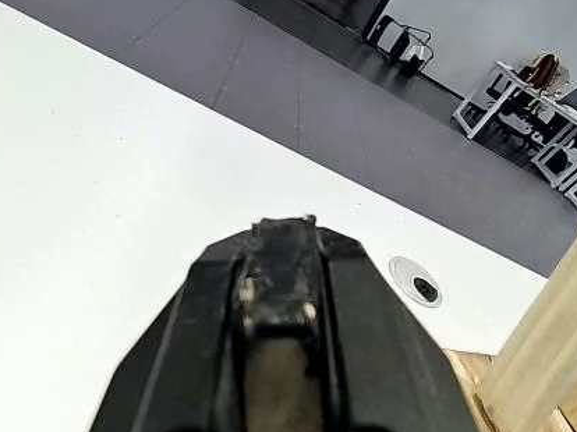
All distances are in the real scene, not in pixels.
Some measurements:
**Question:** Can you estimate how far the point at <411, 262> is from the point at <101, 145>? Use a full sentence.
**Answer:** The 3D distance between the point at <101, 145> and the point at <411, 262> comes to 30.1cm.

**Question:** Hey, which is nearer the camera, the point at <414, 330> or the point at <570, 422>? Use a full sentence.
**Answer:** In the comparison between the point at <414, 330> and the point at <570, 422>, the closer to the camera is the point at <414, 330>.

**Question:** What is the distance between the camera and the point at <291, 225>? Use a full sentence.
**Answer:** By my estimate, the point at <291, 225> is 8.3cm from the camera.

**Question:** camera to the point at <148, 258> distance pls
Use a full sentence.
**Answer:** The depth at the point at <148, 258> is 26.5cm.

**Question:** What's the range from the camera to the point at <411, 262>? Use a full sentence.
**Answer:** The camera's distance to the point at <411, 262> comes out to 42.5cm.

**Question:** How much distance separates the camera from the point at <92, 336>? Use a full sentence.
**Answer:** Relative to the camera, the point at <92, 336> sits at a depth of 21.2cm.

